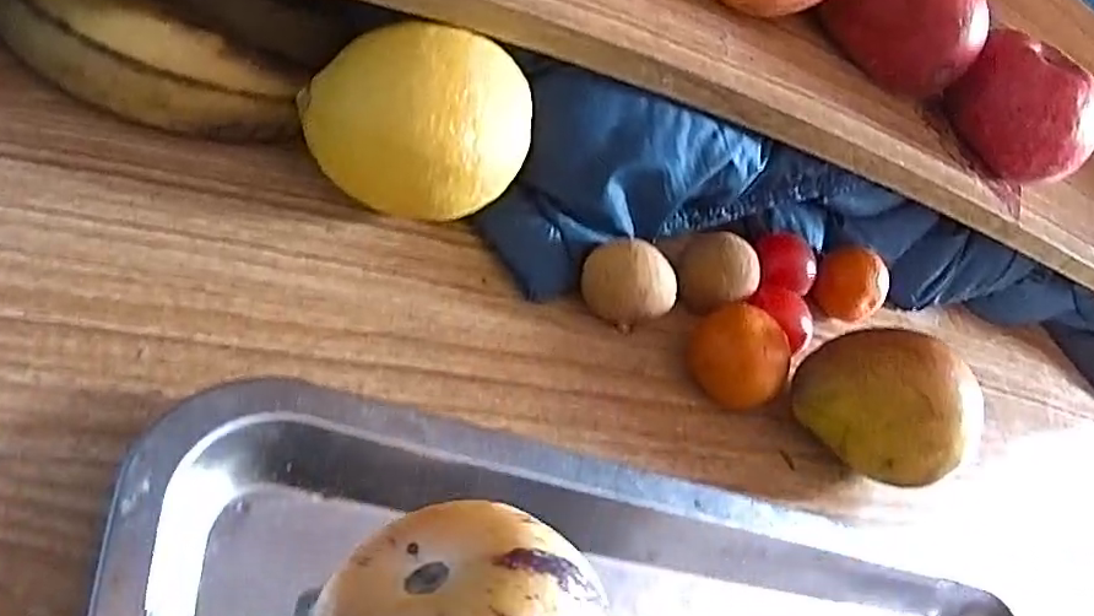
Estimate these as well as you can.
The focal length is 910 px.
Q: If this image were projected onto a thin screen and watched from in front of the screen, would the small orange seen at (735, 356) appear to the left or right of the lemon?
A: Right.
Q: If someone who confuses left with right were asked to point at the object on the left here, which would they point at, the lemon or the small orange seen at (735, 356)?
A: The small orange.
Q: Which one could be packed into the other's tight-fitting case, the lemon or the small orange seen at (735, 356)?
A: The small orange.
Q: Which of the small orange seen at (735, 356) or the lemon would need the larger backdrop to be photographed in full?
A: The lemon.
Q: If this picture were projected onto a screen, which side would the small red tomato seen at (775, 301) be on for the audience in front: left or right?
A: Right.
